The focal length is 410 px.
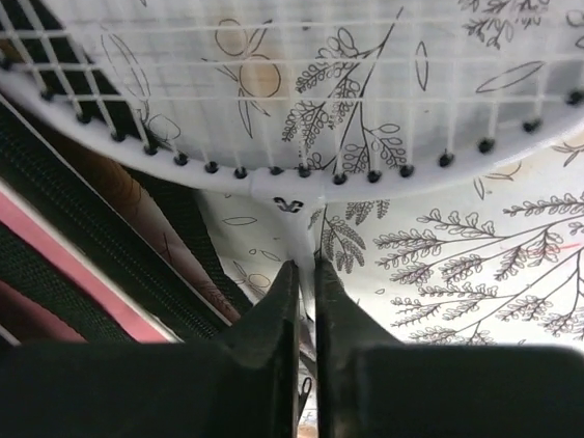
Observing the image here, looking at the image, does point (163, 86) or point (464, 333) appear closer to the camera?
point (163, 86)

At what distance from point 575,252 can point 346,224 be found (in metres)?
0.07

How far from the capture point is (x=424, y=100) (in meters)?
0.09

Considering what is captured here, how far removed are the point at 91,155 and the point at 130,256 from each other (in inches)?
1.37

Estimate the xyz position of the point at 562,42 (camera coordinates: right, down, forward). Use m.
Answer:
(0.054, -0.035, 0.078)

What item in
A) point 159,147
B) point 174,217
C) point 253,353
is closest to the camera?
point 253,353

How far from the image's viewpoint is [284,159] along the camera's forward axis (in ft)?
0.38

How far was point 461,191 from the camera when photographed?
0.360 feet

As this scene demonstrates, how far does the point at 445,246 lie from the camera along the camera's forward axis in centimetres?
12.6

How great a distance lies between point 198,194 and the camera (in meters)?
0.14

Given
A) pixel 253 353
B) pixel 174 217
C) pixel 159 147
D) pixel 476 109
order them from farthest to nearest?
pixel 174 217, pixel 159 147, pixel 476 109, pixel 253 353

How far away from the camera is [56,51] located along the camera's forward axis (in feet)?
0.35

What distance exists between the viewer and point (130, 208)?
0.481ft

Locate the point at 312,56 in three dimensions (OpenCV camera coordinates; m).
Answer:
(0.005, -0.037, 0.093)

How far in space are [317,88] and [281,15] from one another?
0.02 meters

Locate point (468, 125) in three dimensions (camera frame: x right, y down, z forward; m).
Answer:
(0.042, -0.023, 0.095)

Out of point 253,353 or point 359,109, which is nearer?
point 253,353

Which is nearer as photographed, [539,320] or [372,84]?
[372,84]

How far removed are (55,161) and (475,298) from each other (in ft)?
0.46

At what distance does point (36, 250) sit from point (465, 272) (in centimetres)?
13.5

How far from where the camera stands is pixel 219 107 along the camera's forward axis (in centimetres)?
10.9

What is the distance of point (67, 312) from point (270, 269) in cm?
7.2

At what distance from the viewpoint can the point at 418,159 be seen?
0.11m
